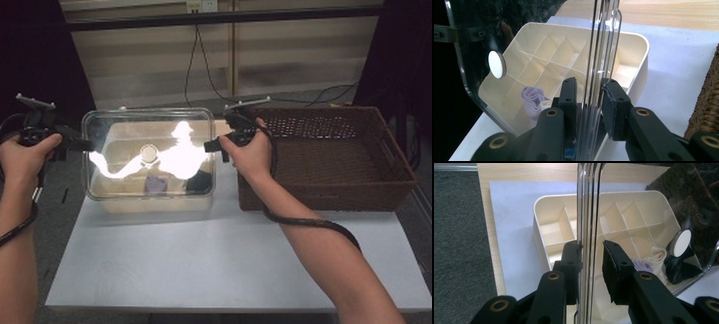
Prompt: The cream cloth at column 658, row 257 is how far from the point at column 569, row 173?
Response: About 28.0 cm.

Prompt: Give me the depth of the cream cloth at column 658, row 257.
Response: About 26.6 cm.

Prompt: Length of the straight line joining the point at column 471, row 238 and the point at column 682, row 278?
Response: About 97.2 cm.

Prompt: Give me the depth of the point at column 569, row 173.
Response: About 37.0 cm.

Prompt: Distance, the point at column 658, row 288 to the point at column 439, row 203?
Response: About 114.2 cm.

